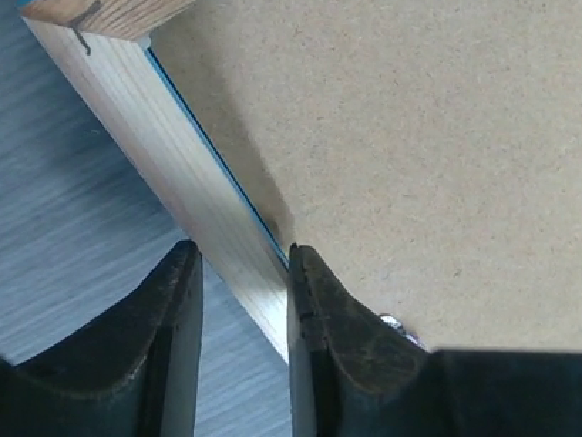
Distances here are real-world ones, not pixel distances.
spatial distance the spot at (9, 157) to the spot at (390, 227) = 4.0 inches
the spot at (390, 227) observed depth = 6.8 inches
direct distance the spot at (248, 231)–the spot at (282, 148) = 0.9 inches
estimated depth of the spot at (225, 352) = 7.4 inches
sensor-to-spot at (248, 231) distance = 6.2 inches
estimated depth of the spot at (252, 116) = 5.6 inches
range to the spot at (9, 157) = 5.3 inches
camera-to-spot at (282, 148) distance = 5.9 inches
